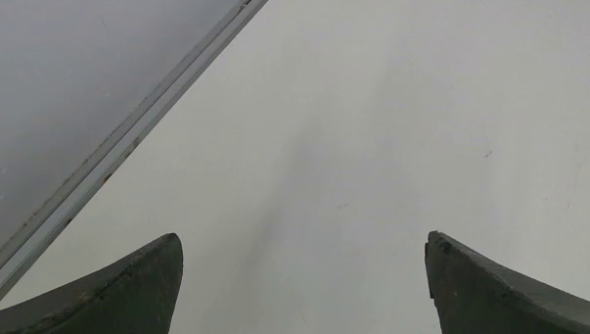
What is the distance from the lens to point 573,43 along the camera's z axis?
381 millimetres

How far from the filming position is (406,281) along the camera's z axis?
24.4 cm

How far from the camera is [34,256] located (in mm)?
286

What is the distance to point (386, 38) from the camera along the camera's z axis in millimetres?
395

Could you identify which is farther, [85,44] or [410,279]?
[85,44]

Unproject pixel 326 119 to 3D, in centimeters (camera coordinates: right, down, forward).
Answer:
(2.5, -3.7, 33.3)

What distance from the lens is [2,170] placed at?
0.970 feet

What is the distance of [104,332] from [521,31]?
42.9cm

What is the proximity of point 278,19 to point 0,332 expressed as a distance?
0.40 meters

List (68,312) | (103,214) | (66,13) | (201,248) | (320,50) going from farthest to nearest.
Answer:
(320,50)
(66,13)
(103,214)
(201,248)
(68,312)

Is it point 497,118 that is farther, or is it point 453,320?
point 497,118

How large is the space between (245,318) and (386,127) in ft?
0.58

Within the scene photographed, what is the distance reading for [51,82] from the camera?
312 millimetres

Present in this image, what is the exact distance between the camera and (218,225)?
0.902 feet

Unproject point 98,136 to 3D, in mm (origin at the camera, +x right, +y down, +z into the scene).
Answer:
(-166, -25, 361)

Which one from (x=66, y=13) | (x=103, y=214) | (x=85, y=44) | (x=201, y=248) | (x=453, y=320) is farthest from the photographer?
(x=85, y=44)

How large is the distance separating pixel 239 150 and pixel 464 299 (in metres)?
0.23

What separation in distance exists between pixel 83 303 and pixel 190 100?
0.28 meters

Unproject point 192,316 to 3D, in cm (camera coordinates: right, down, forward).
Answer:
(-5.9, 8.6, 23.7)

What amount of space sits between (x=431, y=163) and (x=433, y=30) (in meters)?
0.16

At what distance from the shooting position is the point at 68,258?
0.27 metres

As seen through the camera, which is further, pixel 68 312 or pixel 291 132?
pixel 291 132

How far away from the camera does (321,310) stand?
0.24 meters
